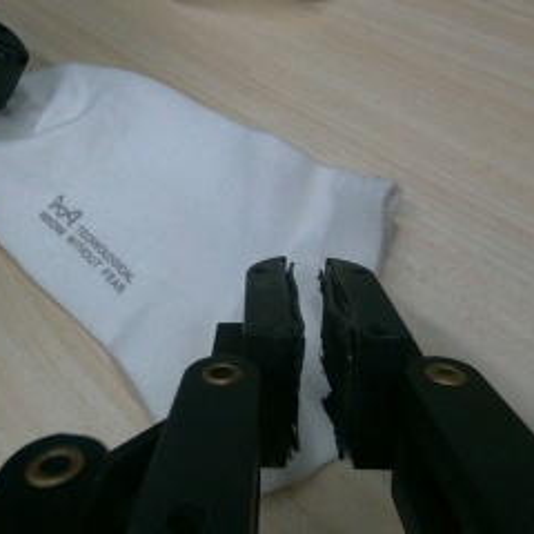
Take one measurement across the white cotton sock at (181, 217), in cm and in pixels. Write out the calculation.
Physical size ~ 8.6 cm
Opposite edges: (120, 364), (224, 118)
Size in the image = sqrt((224 - 120)**2 + (364 - 118)**2) = 267 px
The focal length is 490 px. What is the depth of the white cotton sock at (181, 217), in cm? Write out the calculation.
Distance = focal length * physical size / size in the image = 490 * 8.6 / 267 = 15.8 cm
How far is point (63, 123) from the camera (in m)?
0.175
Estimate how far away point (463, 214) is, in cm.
13.5
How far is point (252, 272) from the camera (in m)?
0.092
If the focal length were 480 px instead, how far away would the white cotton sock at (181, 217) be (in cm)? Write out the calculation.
Distance = focal length * physical size / size in the image = 480 * 8.6 / 267 = 15.5 cm
